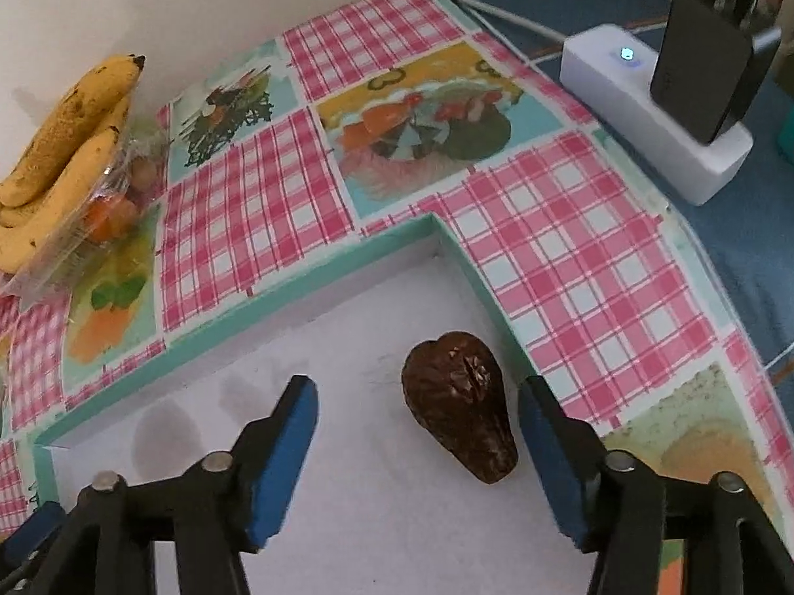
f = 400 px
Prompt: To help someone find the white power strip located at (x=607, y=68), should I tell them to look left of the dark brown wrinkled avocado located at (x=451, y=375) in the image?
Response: No

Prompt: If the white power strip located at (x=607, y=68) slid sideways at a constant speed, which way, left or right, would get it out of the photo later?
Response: Left

